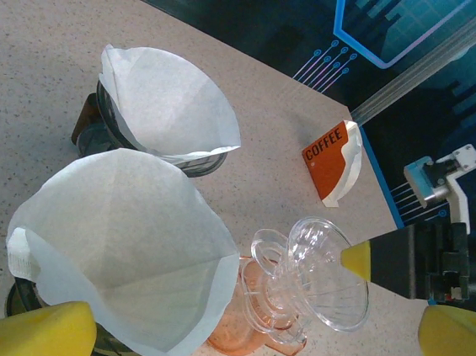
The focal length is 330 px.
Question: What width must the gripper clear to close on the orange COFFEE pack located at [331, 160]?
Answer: Approximately 104 millimetres

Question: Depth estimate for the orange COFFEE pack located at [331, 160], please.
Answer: Approximately 621 millimetres

